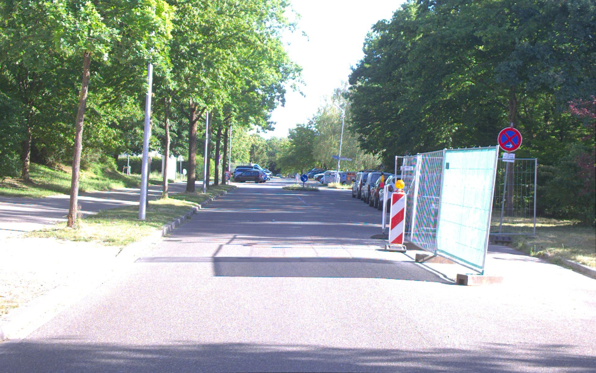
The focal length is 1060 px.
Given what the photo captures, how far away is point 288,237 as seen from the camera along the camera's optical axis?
25023 mm

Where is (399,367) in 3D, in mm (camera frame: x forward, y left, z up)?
(8487, -824, -1466)

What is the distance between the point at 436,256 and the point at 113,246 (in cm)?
589

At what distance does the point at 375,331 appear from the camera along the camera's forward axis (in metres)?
10.4

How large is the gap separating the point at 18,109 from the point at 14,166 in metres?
2.80

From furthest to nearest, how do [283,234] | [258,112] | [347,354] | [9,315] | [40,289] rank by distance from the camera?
[258,112]
[283,234]
[40,289]
[9,315]
[347,354]

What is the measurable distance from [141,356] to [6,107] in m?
36.7

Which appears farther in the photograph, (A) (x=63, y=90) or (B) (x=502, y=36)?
(A) (x=63, y=90)

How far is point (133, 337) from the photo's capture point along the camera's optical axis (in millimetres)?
9863

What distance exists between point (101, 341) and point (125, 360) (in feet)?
3.10

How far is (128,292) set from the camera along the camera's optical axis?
13497 millimetres

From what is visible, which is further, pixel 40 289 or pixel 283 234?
pixel 283 234

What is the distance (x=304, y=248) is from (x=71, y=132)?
3054 centimetres

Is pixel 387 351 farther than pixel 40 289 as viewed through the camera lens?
No

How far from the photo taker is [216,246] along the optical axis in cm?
2156

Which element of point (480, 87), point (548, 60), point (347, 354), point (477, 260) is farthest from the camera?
point (480, 87)

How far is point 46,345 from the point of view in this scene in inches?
369

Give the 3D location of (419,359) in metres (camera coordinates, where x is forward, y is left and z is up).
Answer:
(8.89, -1.04, -1.46)

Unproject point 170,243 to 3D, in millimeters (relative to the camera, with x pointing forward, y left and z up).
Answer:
(22605, 2661, -1274)

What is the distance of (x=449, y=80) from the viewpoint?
148 ft

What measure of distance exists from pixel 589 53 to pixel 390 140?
109 feet

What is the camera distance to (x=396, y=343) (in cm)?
976

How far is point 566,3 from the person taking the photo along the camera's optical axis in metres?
32.2
